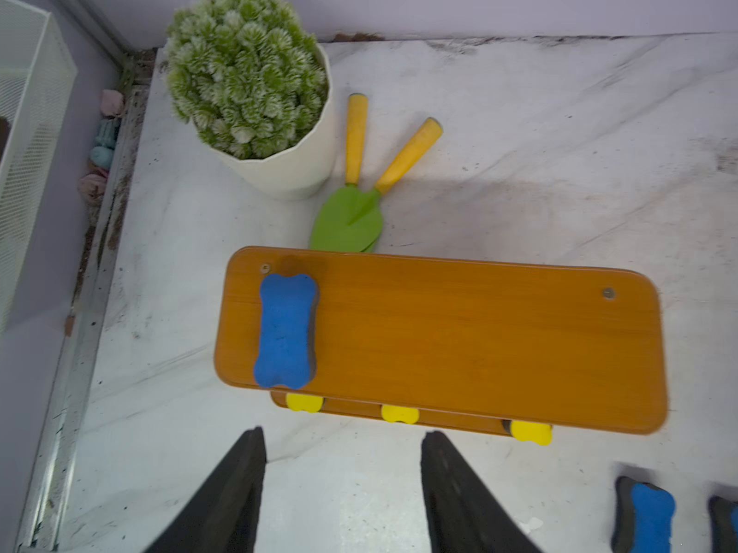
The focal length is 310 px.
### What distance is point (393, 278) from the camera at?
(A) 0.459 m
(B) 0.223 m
B

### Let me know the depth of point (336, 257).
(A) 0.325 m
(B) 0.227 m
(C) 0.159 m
B

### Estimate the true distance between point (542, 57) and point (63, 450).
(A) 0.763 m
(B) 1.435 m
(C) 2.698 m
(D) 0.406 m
A

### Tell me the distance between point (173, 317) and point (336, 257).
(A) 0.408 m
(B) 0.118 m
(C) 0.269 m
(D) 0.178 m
C

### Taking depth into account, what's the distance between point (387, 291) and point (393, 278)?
0.010 m.

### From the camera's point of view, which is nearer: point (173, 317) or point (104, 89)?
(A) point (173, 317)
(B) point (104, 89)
A

